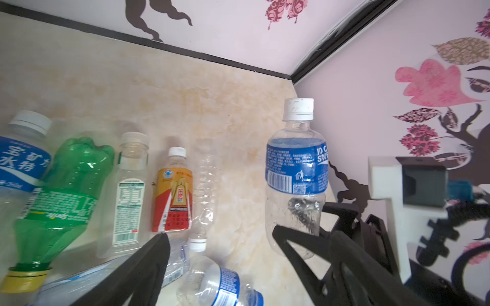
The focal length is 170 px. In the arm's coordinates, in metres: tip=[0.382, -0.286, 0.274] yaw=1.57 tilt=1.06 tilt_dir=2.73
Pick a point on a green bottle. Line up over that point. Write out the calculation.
Green bottle: pixel (60, 195)
Where the gripper would land: (154, 240)
Offset right in the image ≈ -0.119 m
Offset up in the image ≈ 0.044 m
Image right, in the arm's axes = (cos(yaw), sin(yaw)) = (cos(1.57), sin(1.57)) = (0.001, 1.000)
Image up, in the arm's axes = (-sin(yaw), cos(yaw)) = (-1.000, 0.001)
Move = offset right * image right + offset up * image up = -0.119 * (0.001, 1.000) + 0.044 * (-1.000, 0.001) = (-0.044, -0.119) m
Goal = tip + move = (0.382, -0.286) + (-0.044, -0.119) = (0.338, -0.405) m
Length of the move = sqrt((-0.044)^2 + (-0.119)^2) = 0.127 m
Lined up already (within 0.02 m)? 0.127 >= 0.02, so no
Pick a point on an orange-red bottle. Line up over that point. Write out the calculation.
Orange-red bottle: pixel (173, 195)
Where the gripper would land: (154, 240)
Offset right in the image ≈ 0.004 m
Offset up in the image ≈ 0.059 m
Image right, in the arm's axes = (cos(yaw), sin(yaw)) = (cos(1.57), sin(1.57)) = (0.001, 1.000)
Image up, in the arm's axes = (-sin(yaw), cos(yaw)) = (-1.000, 0.001)
Move = offset right * image right + offset up * image up = 0.004 * (0.001, 1.000) + 0.059 * (-1.000, 0.001) = (-0.059, 0.004) m
Goal = tip + move = (0.382, -0.286) + (-0.059, 0.004) = (0.323, -0.282) m
Length of the move = sqrt((-0.059)^2 + 0.004^2) = 0.059 m
Lined up already (within 0.02 m)? 0.059 >= 0.02, so no
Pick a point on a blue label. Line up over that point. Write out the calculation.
Blue label: pixel (296, 169)
Where the gripper would land: (154, 240)
Offset right in the image ≈ 0.069 m
Offset up in the image ≈ 0.058 m
Image right, in the arm's axes = (cos(yaw), sin(yaw)) = (cos(1.57), sin(1.57)) = (0.001, 1.000)
Image up, in the arm's axes = (-sin(yaw), cos(yaw)) = (-1.000, 0.001)
Move = offset right * image right + offset up * image up = 0.069 * (0.001, 1.000) + 0.058 * (-1.000, 0.001) = (-0.058, 0.069) m
Goal = tip + move = (0.382, -0.286) + (-0.058, 0.069) = (0.324, -0.217) m
Length of the move = sqrt((-0.058)^2 + 0.069^2) = 0.090 m
Lined up already (within 0.02 m)? 0.090 >= 0.02, so no
